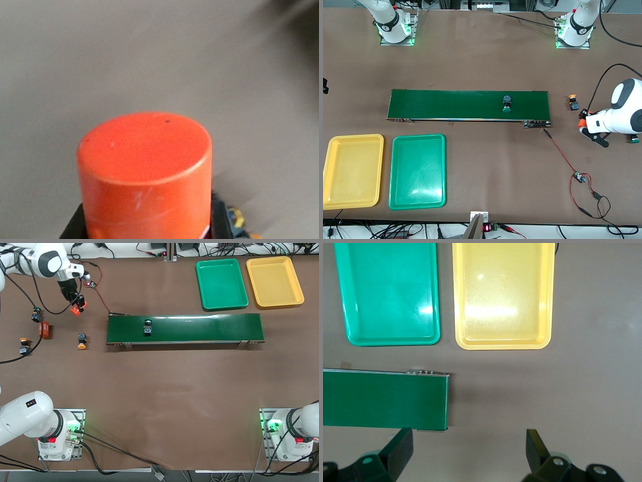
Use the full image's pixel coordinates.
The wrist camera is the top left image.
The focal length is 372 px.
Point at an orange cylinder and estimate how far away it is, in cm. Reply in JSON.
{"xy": [144, 178], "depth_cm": 11.3}
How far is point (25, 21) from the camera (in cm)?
22.8
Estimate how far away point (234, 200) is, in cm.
31.0
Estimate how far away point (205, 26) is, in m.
0.252
